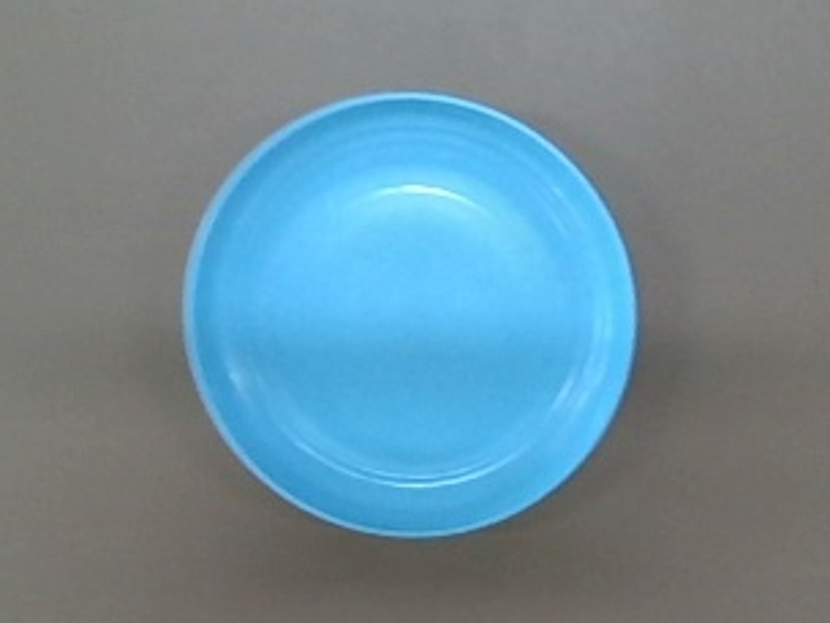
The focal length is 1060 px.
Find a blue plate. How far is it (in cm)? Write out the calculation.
Position in the image: (412, 316)
Edge pixels: (183, 314), (635, 314)
Span in pixels = 635 - 183 = 452 px
Real span: about 19.8 cm
Depth = focal length * real span / span in pixels = 1060 * 19.8 / 452 = 46.4 cm
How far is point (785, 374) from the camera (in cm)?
48.9
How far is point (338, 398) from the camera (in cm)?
48.9
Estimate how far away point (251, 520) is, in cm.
51.3
